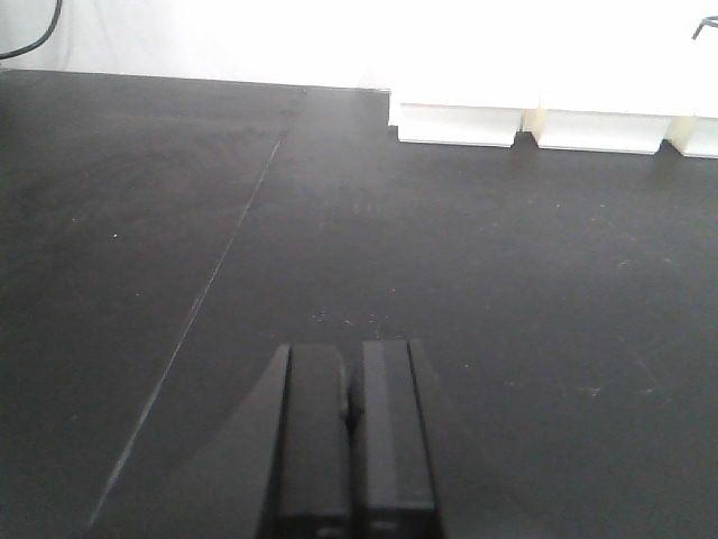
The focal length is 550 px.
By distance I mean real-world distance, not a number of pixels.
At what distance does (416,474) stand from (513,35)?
775 mm

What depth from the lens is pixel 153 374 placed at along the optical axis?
32.3 cm

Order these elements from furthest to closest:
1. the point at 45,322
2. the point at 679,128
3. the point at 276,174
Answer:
the point at 679,128 → the point at 276,174 → the point at 45,322

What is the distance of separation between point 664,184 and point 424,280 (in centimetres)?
31.1

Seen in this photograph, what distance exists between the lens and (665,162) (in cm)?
60.5

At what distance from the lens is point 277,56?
2.643ft

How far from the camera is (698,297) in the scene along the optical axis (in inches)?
15.93

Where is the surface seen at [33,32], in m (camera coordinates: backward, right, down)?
(-0.815, -0.461, -0.310)

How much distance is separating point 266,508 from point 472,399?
0.867 feet

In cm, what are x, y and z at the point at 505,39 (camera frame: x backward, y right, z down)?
(-74.7, 21.0, -27.4)

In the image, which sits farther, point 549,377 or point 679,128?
point 679,128

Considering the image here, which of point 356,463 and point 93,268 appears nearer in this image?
point 356,463

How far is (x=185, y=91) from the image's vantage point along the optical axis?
0.77m

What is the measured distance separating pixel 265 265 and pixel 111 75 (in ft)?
1.85

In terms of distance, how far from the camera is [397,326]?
364mm

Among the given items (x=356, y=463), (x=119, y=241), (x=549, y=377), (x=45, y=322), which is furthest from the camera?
(x=119, y=241)

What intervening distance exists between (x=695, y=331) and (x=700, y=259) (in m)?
0.10

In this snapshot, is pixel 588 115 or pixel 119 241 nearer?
pixel 119 241

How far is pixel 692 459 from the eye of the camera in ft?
0.93

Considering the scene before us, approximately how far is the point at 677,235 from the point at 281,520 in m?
0.50

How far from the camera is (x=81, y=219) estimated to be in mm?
468

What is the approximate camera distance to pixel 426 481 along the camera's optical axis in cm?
7.5

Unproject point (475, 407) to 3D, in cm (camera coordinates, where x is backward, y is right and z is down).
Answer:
(-30.8, 7.0, 9.0)
